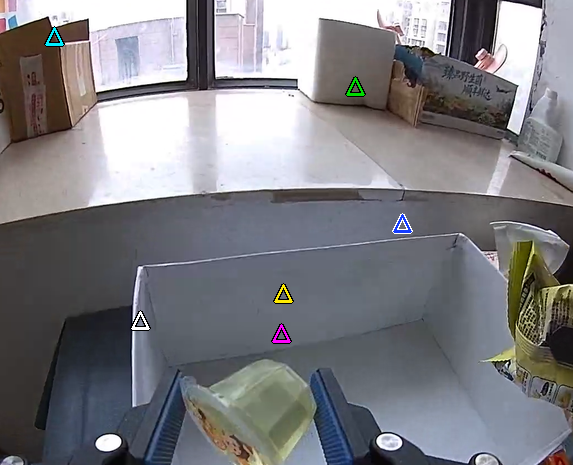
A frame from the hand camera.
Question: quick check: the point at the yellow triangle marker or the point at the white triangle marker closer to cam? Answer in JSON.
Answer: {"result": "point at the white triangle marker"}

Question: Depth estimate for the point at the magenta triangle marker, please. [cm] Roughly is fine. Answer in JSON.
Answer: {"result_cm": 29}

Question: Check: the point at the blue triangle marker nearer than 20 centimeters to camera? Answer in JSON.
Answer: {"result": false}

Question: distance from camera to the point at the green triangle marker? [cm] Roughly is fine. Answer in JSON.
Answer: {"result_cm": 64}

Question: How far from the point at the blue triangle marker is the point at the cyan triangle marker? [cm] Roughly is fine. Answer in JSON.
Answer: {"result_cm": 58}

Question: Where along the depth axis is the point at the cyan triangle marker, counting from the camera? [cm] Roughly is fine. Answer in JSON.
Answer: {"result_cm": 38}

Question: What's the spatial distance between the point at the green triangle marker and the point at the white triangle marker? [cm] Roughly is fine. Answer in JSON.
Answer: {"result_cm": 62}

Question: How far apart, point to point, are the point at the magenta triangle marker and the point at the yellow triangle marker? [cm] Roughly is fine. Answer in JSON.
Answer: {"result_cm": 5}

